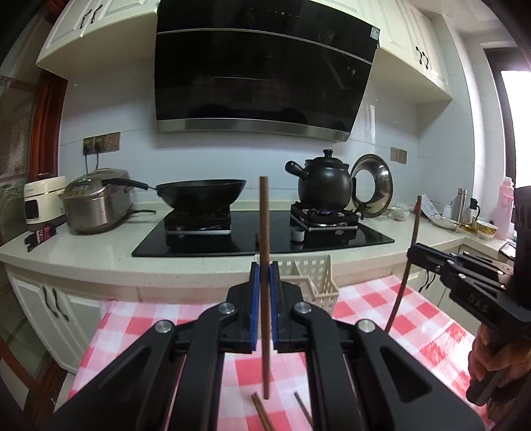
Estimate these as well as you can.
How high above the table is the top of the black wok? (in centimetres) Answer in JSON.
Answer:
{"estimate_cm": 25.5}
